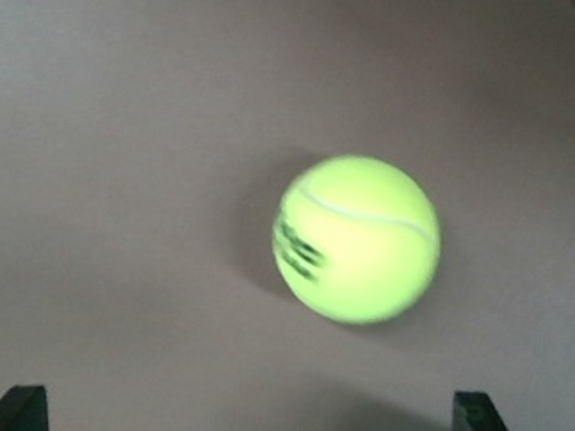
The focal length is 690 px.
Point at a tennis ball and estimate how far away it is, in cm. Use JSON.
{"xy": [355, 225], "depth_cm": 25.5}
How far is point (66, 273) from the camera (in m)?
0.305
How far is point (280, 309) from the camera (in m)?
0.311
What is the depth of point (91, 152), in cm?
31.2
